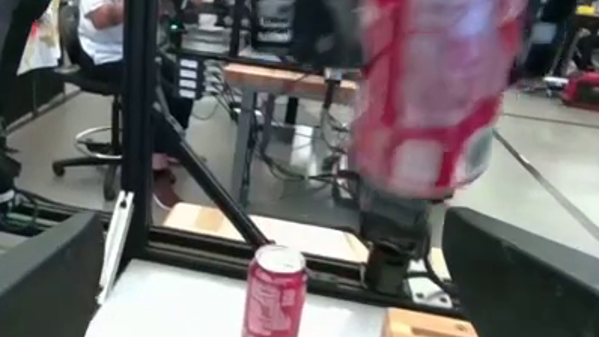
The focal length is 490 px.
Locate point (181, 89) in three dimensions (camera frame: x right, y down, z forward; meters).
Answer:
(-0.512, -0.342, 2.058)

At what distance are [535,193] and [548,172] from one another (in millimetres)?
474

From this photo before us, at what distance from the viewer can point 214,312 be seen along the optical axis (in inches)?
24.50

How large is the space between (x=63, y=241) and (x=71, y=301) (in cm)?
1.3

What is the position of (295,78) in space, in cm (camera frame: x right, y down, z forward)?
(-2.0, -35.7, 195.8)

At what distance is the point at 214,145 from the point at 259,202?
2.285 feet

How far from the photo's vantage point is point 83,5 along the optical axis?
6.847ft

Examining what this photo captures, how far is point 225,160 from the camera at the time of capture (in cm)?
297.6

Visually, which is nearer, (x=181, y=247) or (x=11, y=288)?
(x=11, y=288)

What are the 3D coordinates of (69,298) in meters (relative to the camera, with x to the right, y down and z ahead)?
(-0.043, 0.024, 0.086)

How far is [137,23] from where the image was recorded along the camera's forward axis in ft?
1.893

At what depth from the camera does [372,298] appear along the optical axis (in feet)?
2.270

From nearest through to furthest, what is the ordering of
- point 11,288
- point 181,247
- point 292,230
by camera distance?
point 11,288
point 181,247
point 292,230

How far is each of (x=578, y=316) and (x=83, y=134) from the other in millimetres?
3321

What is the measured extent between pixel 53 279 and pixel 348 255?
28.83 inches

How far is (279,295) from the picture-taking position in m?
0.520

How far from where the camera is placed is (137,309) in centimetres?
60.3

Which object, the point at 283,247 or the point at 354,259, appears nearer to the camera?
the point at 283,247

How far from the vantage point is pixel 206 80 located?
81.42 inches

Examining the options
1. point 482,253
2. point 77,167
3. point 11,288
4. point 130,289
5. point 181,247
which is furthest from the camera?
point 77,167

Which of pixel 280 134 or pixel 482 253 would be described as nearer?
pixel 482 253

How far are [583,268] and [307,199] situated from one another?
268.4cm

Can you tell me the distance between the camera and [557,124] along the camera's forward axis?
194.92 inches
